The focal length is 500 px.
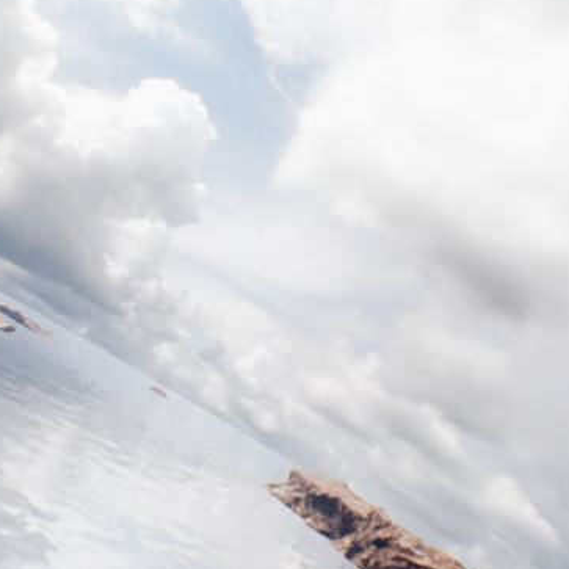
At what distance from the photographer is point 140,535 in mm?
78421

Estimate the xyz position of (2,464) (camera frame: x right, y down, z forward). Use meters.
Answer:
(-40.41, 24.78, 69.99)

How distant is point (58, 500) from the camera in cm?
7086

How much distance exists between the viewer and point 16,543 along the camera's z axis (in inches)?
2110

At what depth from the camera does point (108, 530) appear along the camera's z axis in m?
72.4

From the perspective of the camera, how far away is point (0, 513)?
57135 millimetres

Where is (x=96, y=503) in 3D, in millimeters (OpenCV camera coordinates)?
(-29619, 32386, 78940)

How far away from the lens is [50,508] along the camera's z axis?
66829 millimetres

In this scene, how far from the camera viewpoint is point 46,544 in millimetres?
57413

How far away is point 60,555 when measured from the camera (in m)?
57.2

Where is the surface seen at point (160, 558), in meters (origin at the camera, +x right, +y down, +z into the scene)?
(-18.36, 36.89, 74.81)

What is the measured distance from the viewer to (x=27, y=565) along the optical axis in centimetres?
5121
